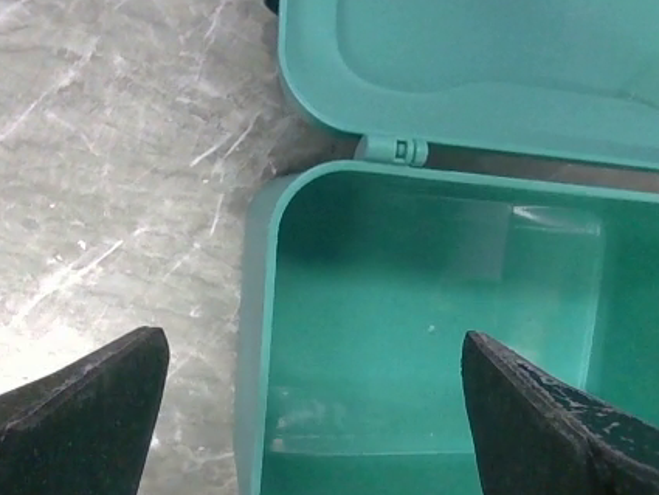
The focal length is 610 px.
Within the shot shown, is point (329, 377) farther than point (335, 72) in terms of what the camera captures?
Yes

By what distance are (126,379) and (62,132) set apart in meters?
0.19

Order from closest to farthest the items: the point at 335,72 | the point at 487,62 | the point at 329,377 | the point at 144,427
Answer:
1. the point at 144,427
2. the point at 335,72
3. the point at 487,62
4. the point at 329,377

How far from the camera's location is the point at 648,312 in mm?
311

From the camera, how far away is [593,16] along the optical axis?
0.801ft

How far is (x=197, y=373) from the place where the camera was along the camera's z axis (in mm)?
303

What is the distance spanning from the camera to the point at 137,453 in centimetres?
12.7

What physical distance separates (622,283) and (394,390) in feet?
0.46

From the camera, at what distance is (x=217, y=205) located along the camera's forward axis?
297 millimetres

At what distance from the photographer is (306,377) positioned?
314 mm

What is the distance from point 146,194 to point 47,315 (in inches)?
2.90

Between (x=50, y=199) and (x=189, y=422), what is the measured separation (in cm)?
12.7

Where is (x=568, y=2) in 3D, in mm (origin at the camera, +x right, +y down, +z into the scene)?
(95, -97, 242)

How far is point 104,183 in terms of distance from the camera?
28.4 cm

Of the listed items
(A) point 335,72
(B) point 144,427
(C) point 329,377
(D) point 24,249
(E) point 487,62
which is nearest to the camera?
(B) point 144,427

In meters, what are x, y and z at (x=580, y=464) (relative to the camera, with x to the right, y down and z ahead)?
(0.032, 0.028, 0.076)

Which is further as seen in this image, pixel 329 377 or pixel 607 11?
pixel 329 377

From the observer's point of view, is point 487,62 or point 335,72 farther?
point 487,62

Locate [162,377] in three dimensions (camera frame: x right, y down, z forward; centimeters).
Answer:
(-4.1, 3.2, 14.6)

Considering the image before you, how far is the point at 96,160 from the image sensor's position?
0.927 feet

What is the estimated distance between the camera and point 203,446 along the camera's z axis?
308 millimetres

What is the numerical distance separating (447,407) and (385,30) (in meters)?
0.20
